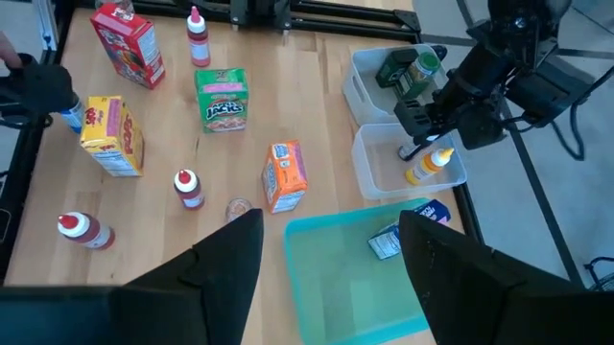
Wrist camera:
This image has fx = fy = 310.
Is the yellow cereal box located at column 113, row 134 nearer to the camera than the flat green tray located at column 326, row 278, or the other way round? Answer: The yellow cereal box
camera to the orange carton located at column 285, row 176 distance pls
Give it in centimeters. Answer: 41.0 cm
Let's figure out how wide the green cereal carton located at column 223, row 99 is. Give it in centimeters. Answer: 7.2 cm
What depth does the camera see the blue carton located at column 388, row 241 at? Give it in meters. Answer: 0.462 m
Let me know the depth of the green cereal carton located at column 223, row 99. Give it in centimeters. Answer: 46.2 cm
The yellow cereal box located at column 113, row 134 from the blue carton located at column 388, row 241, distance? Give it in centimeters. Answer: 39.9 cm
